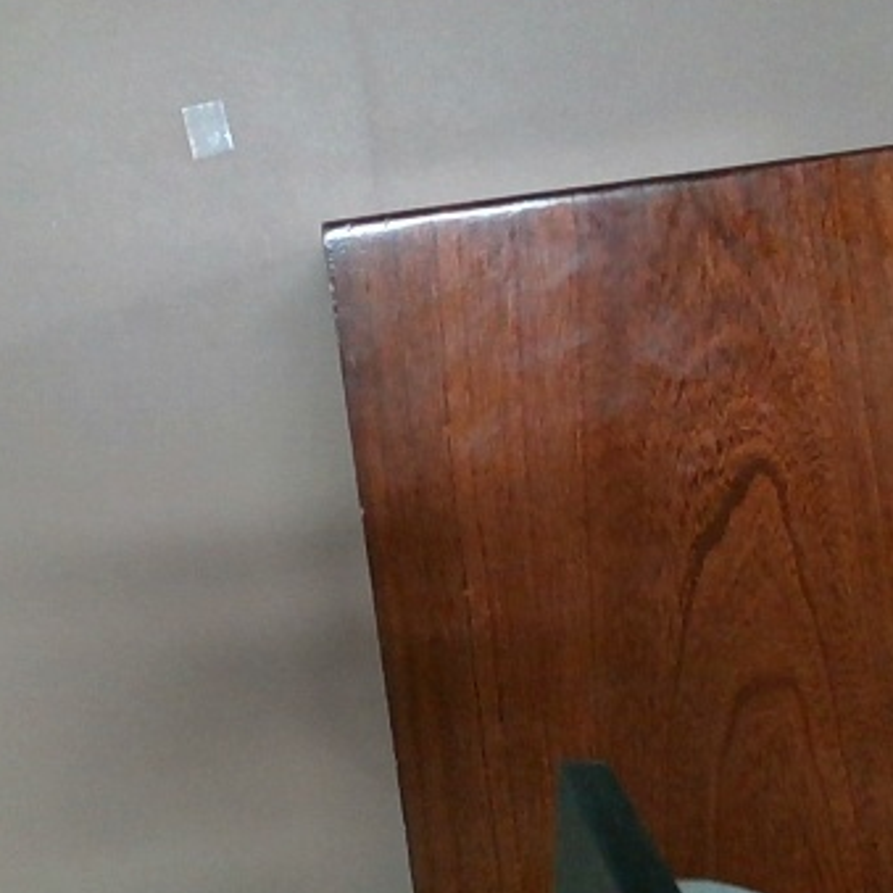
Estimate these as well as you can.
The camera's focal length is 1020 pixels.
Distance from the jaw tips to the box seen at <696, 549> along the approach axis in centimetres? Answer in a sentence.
Along where the gripper points, the separation between its tips and the box is 23.7 cm.
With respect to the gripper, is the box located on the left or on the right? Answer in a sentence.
To reach the box, the hand has to go right.
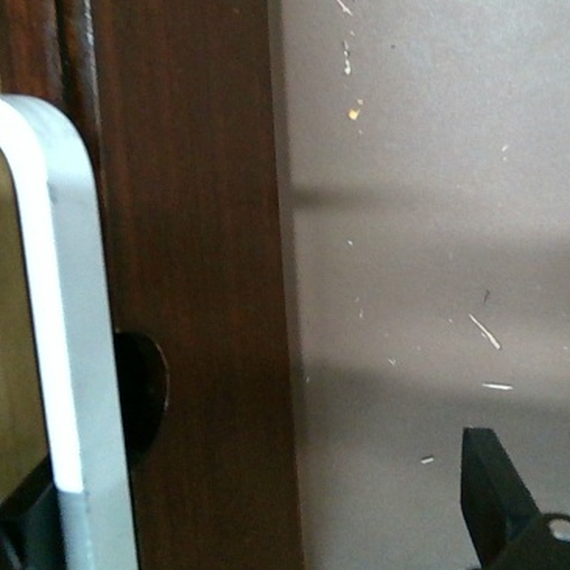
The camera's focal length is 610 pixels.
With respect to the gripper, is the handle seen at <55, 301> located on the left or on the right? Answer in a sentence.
To reach the handle seen at <55, 301>, the hand has to go left.
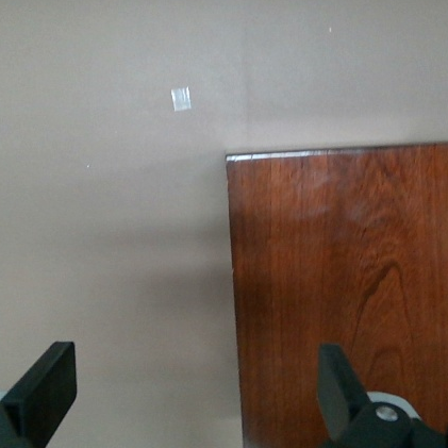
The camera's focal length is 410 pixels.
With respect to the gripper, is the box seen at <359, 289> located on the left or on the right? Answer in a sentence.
To reach the box, the hand has to go right.
